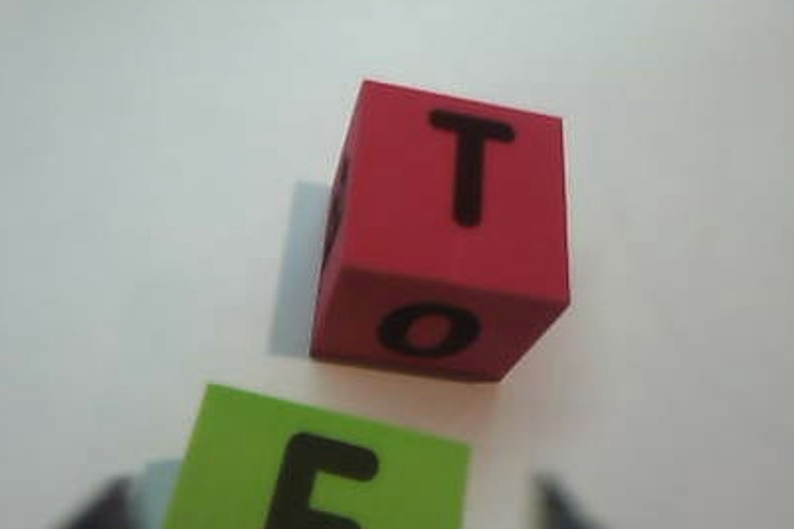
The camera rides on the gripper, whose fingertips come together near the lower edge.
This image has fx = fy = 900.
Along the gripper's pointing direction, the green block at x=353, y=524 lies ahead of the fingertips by 4.0 cm.
